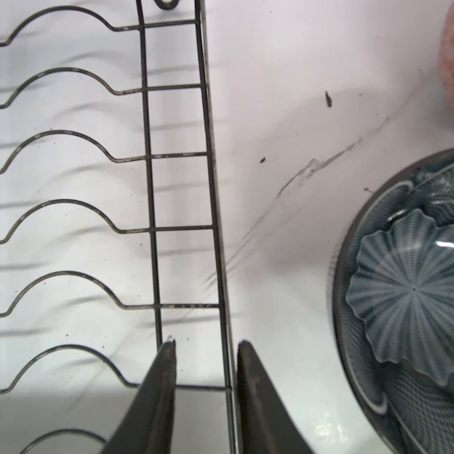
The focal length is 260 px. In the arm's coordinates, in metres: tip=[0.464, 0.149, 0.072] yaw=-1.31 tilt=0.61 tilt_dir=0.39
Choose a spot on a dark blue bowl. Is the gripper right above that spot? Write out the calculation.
Dark blue bowl: pixel (445, 302)
Going straight down, the gripper lands at: (208, 316)
Error right in the picture: about 0.120 m
Error up in the picture: about 0.010 m
Picture right, in the arm's axes = (cos(yaw), sin(yaw)) = (cos(-1.31), sin(-1.31)) = (0.258, -0.966)
Picture up, in the arm's axes = (-sin(yaw), cos(yaw)) = (0.966, 0.258)
Move = error right * picture right + error up * picture up = 0.120 * (0.258, -0.966) + 0.010 * (0.966, 0.258) = (0.041, -0.113) m
Target = tip + move = (0.464, 0.149) + (0.041, -0.113) = (0.505, 0.036) m
Length of the move = sqrt(0.041^2 + (-0.113)^2) = 0.120 m
Lined up (within 0.02 m)? 0.120 >= 0.02, so no
